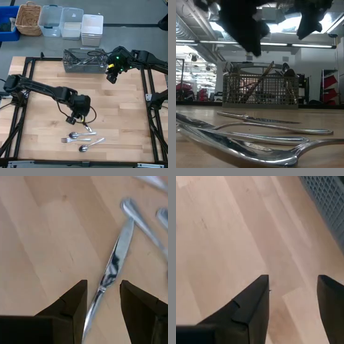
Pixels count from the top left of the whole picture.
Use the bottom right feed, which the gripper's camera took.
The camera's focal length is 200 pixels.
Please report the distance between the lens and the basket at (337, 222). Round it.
Maybe 31 cm.
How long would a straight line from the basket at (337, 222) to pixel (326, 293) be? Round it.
My estimate is 25 cm.
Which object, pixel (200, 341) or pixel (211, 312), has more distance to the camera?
Pixel (211, 312).
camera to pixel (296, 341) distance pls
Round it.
33 cm from the camera.
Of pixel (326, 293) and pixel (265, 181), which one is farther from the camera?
That would be pixel (265, 181).
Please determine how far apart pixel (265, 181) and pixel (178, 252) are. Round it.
That's roughly 22 cm.
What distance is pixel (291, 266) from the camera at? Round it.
36 cm, roughly.
